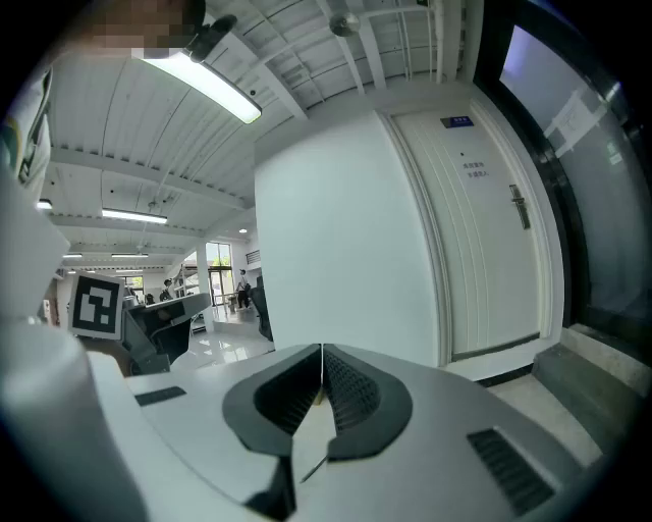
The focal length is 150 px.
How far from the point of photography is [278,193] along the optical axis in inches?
59.58

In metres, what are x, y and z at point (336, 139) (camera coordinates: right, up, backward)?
(0.109, 1.233, -1.277)

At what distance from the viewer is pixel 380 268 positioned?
1111 millimetres

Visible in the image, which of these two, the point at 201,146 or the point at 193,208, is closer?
the point at 201,146

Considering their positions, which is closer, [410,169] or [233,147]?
[410,169]

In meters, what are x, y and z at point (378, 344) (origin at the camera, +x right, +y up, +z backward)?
(0.411, -0.626, -1.087)

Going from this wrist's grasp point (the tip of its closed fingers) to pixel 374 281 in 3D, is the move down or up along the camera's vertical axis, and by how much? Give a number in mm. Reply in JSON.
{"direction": "down", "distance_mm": 84}

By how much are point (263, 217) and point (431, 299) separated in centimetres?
173.9

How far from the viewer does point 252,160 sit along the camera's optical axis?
2064 millimetres

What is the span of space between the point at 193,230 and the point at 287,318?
170.27 inches

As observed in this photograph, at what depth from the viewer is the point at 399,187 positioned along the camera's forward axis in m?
1.063

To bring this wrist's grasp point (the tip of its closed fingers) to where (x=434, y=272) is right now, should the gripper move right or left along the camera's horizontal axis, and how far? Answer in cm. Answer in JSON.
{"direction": "right", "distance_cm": 77.7}

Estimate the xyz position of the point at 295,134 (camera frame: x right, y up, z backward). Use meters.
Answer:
(-0.348, 1.518, -1.471)

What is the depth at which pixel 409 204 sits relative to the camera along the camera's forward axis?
1.039 meters

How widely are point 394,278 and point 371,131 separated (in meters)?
1.357

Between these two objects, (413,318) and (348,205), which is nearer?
(413,318)

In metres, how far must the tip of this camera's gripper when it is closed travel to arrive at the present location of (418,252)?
1.136

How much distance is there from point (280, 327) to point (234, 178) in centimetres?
263.8

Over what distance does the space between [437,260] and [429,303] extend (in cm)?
31.2

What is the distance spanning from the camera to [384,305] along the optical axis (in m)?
1.087

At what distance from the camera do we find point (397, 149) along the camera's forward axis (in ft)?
3.406

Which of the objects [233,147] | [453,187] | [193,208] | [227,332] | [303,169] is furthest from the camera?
[227,332]

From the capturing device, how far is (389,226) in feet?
3.587

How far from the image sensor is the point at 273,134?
161.4 centimetres

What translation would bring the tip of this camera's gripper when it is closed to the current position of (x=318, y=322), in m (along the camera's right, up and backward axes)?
(-0.057, -0.461, -1.185)

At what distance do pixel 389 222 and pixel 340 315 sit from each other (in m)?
0.826

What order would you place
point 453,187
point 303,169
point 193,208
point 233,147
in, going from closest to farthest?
point 453,187, point 303,169, point 233,147, point 193,208
